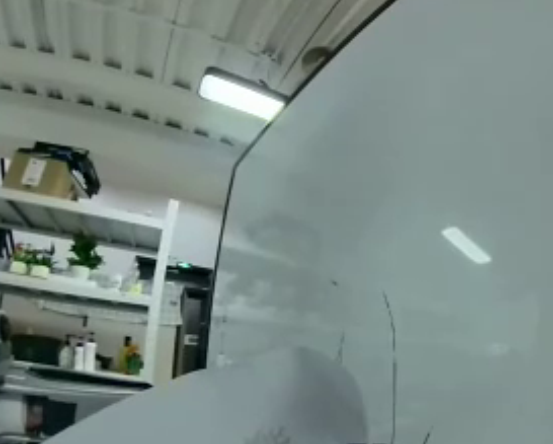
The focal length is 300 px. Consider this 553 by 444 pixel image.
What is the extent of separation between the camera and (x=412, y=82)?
1.028ft

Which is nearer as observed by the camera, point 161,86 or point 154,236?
point 154,236

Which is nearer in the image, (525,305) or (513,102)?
(525,305)

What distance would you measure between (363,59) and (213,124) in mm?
2198

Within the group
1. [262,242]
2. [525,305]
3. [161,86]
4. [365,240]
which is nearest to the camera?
[525,305]

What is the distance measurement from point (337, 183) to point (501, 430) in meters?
0.320

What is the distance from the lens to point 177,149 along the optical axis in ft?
8.383

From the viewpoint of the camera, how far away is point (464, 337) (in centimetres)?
17.1

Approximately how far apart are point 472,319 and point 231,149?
267.5 centimetres

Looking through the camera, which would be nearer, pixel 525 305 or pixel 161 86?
pixel 525 305

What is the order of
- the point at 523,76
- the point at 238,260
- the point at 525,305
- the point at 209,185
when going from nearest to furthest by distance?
the point at 525,305 < the point at 523,76 < the point at 238,260 < the point at 209,185

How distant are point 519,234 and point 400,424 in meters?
0.174

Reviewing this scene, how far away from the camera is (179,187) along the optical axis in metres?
2.692

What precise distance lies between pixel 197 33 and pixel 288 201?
175.3 centimetres

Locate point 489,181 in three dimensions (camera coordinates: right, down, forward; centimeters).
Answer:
(15.2, -3.7, 19.3)

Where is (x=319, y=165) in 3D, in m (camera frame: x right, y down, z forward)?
(0.058, -0.082, 0.445)

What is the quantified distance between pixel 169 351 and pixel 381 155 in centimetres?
320.7

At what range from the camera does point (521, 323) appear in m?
0.139

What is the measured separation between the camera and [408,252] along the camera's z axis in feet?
0.803

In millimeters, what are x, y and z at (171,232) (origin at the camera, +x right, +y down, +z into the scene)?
(-570, 43, 1720)

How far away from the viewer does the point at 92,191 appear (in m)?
2.079

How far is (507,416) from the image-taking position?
0.405 feet

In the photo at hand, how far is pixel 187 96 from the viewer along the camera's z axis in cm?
224.2
